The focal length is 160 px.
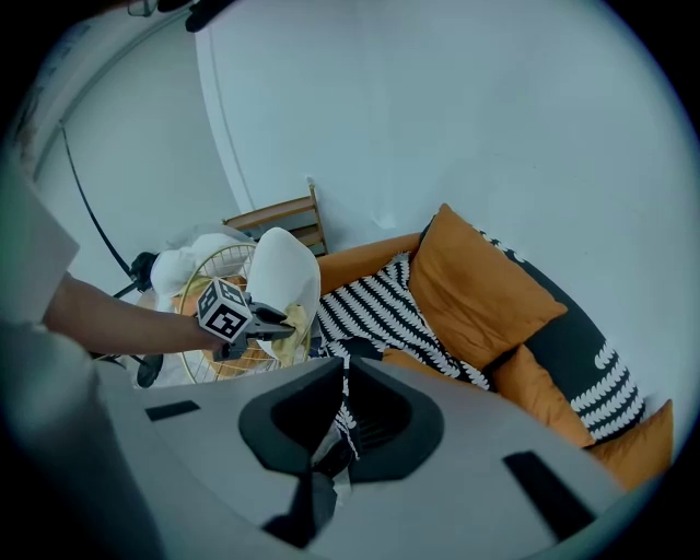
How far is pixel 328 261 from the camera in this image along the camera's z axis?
26.13 inches

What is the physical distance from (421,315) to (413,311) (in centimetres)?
3.3

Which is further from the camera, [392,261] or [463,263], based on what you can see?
[392,261]

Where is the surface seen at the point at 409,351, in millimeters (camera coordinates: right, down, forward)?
(191, 238, 493)

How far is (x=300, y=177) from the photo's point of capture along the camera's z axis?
1007 millimetres

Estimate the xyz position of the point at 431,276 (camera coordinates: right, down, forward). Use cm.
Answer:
(29.0, -0.8, 55.8)

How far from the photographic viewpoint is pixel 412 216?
0.91m

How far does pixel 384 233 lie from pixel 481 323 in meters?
0.95

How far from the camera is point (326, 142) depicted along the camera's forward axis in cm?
89.7

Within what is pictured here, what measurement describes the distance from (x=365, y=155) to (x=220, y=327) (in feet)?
4.12

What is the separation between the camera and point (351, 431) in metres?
0.39

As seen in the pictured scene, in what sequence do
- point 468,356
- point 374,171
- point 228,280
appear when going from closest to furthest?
point 468,356, point 228,280, point 374,171

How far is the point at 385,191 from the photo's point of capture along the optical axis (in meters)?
1.11

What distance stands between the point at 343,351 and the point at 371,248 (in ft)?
1.39

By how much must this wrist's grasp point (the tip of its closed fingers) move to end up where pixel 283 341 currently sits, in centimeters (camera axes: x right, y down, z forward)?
(-14.9, 9.6, 25.0)

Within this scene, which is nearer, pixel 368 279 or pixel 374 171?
pixel 368 279

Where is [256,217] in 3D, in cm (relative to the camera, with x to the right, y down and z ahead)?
(-58.9, -38.3, 91.8)

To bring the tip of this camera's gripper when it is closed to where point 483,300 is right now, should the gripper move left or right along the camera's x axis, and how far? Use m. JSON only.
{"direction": "right", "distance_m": 0.371}

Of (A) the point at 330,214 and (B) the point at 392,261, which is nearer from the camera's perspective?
(B) the point at 392,261

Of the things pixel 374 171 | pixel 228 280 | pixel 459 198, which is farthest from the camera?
pixel 374 171

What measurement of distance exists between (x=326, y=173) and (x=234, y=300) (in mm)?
1100

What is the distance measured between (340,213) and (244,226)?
706 millimetres

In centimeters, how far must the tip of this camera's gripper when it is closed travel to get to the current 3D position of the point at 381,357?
44.6

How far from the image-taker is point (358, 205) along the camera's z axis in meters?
1.23

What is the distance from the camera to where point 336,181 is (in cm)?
107.8

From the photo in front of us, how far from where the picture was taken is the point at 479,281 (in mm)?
394

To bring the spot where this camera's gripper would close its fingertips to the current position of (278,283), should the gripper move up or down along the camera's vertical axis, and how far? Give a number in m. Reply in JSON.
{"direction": "up", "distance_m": 0.038}
